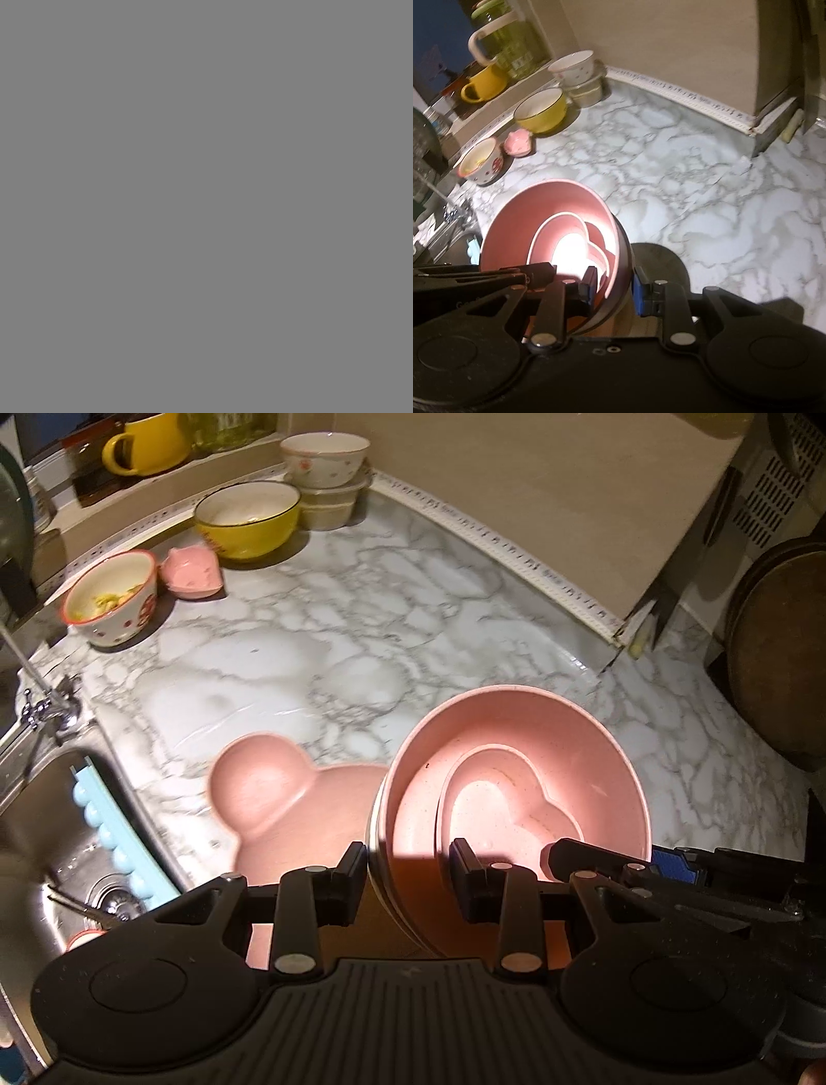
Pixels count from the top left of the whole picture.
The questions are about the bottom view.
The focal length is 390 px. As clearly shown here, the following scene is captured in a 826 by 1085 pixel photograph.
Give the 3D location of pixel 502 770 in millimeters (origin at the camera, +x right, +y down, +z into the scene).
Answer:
(42, 6, 170)

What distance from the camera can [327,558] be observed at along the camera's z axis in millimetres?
417

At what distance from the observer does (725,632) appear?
0.399m

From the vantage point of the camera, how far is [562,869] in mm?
143

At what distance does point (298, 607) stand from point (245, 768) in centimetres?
21.3

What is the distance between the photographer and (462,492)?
14.65 inches

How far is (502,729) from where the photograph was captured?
0.161 metres

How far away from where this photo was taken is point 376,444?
38.9cm

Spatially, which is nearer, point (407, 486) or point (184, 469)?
point (184, 469)

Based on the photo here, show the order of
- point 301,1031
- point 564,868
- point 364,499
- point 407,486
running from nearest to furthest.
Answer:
point 301,1031, point 564,868, point 407,486, point 364,499

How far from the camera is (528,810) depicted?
17.0 centimetres

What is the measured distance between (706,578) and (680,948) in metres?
0.596

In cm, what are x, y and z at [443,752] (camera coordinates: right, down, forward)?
(1.4, -0.3, 15.9)

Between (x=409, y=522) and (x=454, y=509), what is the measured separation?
0.214 feet

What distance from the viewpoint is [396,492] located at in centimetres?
42.3

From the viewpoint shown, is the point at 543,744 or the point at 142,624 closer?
the point at 543,744

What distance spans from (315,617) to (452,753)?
27.3 cm
